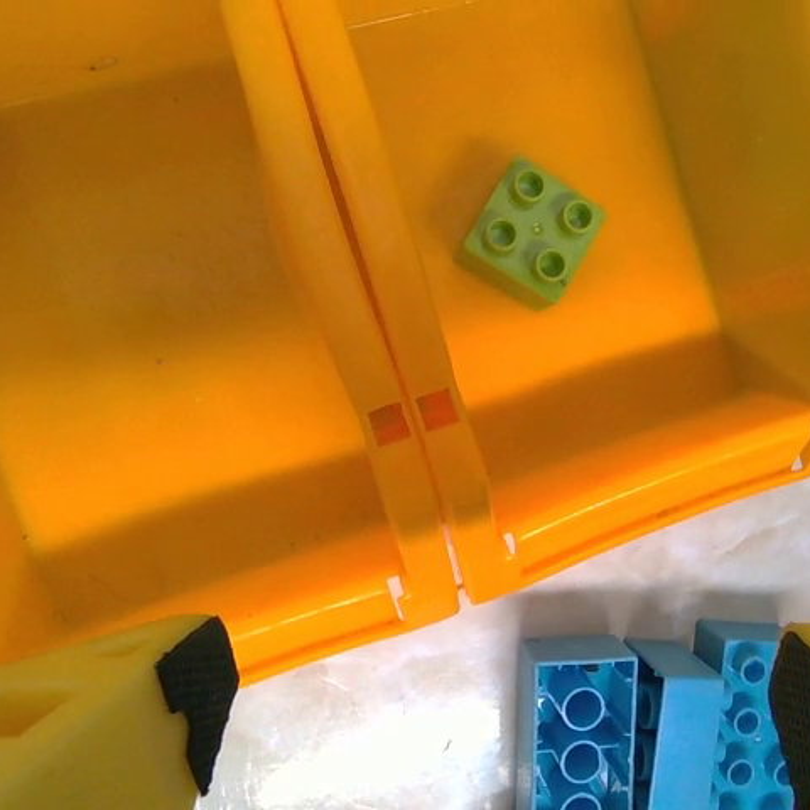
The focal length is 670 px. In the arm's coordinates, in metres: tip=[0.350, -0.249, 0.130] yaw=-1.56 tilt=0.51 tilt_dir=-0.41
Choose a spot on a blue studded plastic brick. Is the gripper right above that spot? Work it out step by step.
Blue studded plastic brick: at (579, 682)
Going straight down, the gripper lands at: (444, 567)
Gap right in the picture ≈ 0.046 m
Gap up in the picture ≈ -0.044 m
Picture right, in the arm's axes = (cos(yaw), sin(yaw)) = (cos(-1.56), sin(-1.56)) = (0.011, -1.000)
Picture up, in the arm's axes = (-sin(yaw), cos(yaw)) = (1.000, 0.011)
Move = gap right · picture right + gap up · picture up = 0.046 · (0.011, -1.000) + (-0.044) · (1.000, 0.011) = (-0.043, -0.046) m
New position = tip + move = (0.350, -0.249) + (-0.043, -0.046) = (0.307, -0.295) m
Distance to move = √((-0.043)² + (-0.046)²) = 0.063 m
Lined up (within 0.02 m)? 0.063 ≥ 0.02, so no
